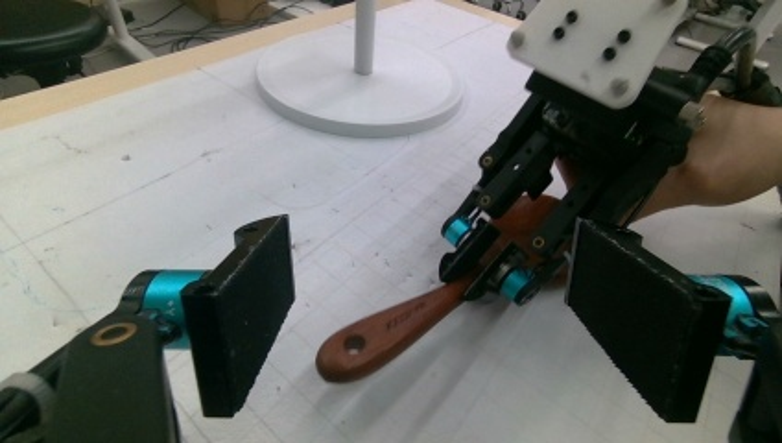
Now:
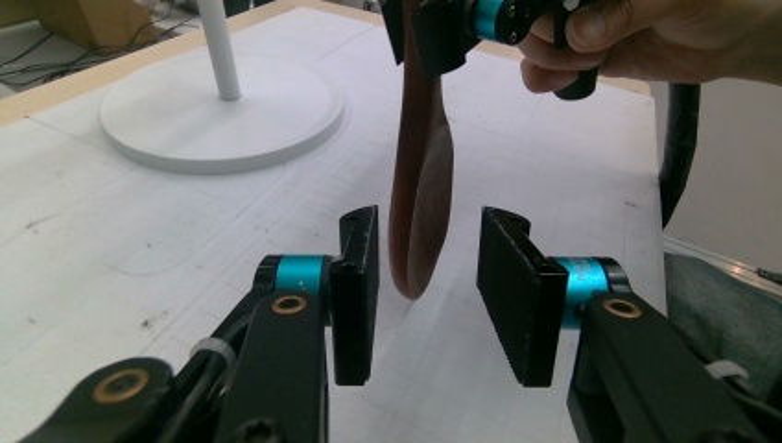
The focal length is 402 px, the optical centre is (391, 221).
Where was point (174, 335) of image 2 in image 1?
[316, 259]
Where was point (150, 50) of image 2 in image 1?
[289, 24]
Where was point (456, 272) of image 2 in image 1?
hidden
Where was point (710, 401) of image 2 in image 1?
on the gripper
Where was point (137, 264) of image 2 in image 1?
[285, 199]
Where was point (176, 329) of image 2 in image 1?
[317, 255]
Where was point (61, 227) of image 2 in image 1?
[227, 160]
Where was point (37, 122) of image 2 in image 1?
[207, 73]
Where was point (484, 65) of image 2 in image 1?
hidden
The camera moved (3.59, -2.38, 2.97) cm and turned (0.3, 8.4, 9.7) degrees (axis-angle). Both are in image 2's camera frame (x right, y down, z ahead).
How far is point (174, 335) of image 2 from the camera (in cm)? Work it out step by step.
Same point in image 1: (316, 259)
Lens distortion: small
Without the rotation = (316, 259) rotated by (-0.3, -8.4, -9.7) degrees = (261, 280)
Shift in x = 261 - 174 = 87 px
Pixels from centre = 261 - 391 = -130 px
Depth = (focal length · move right - pixels from centre · move ahead) / shift = (402 · 3.59 - (-130) · 2.97) / 87 = (1443.18 - (-386.1)) / 87 = 1829.28 / 87 = 21.0 cm
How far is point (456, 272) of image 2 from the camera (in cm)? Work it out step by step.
Same point in image 1: hidden, so can't triangulate
Depth by eye ≈ 25.4 cm
